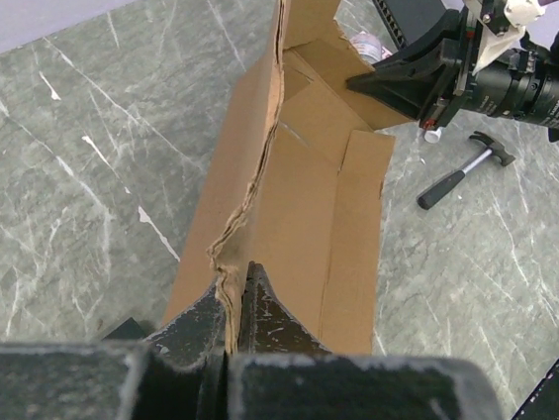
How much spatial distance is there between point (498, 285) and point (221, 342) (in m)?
0.531

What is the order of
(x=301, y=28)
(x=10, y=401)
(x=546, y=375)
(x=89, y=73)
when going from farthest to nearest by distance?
(x=89, y=73) > (x=546, y=375) > (x=301, y=28) > (x=10, y=401)

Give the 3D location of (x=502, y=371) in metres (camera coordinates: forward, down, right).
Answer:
(0.481, 0.182, 0.250)

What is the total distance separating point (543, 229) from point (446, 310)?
0.198 metres

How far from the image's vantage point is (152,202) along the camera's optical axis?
48.1 centimetres

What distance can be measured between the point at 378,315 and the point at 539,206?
296 mm

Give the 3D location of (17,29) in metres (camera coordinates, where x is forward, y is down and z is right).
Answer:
(0.518, -0.224, -0.326)

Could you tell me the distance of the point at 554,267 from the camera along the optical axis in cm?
55.4

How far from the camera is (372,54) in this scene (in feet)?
1.871

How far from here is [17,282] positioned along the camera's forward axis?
0.416 metres

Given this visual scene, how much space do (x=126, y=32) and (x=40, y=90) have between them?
0.142 metres

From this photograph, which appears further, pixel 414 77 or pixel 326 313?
pixel 326 313

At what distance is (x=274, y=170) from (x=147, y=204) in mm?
149

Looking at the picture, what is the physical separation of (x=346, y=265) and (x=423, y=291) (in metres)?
0.115

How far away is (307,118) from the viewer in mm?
477

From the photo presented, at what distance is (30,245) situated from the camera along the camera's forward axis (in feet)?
1.423

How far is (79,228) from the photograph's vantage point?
452mm

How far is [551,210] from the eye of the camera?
23.36 inches

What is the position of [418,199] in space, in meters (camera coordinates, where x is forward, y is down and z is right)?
(0.554, -0.013, 0.177)

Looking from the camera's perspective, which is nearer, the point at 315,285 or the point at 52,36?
the point at 315,285

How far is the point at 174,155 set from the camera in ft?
1.678

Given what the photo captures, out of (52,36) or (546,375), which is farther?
(52,36)

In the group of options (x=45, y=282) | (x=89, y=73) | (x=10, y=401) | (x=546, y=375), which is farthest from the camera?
(x=89, y=73)
